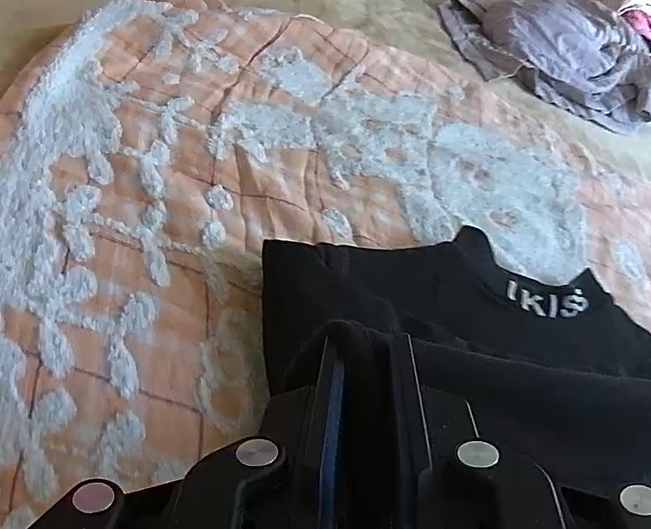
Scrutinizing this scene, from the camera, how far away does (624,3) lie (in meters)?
1.339

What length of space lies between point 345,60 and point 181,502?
0.462 m

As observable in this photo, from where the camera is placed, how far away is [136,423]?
0.218 metres

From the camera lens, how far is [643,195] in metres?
0.631

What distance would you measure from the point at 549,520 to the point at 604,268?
0.474 metres

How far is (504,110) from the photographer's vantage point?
58.6 cm

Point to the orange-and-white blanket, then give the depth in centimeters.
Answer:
(126, 229), 27.3 centimeters

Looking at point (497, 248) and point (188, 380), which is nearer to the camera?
point (188, 380)

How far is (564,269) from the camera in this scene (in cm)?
43.7

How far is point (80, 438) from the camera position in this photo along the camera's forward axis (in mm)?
204

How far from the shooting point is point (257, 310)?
28.1cm

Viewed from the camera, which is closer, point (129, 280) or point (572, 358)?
point (129, 280)

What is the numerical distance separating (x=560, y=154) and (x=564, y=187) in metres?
0.092

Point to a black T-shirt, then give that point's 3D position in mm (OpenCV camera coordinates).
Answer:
(450, 315), at (77, 32, 320)

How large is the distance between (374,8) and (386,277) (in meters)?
0.480

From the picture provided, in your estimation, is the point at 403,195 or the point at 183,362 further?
the point at 403,195

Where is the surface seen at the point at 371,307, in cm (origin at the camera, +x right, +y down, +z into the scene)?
(2.4, 2.2, 27.3)

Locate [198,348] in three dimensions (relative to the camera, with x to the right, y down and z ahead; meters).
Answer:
(-0.063, 0.042, 0.254)

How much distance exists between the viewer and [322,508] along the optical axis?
0.073 metres
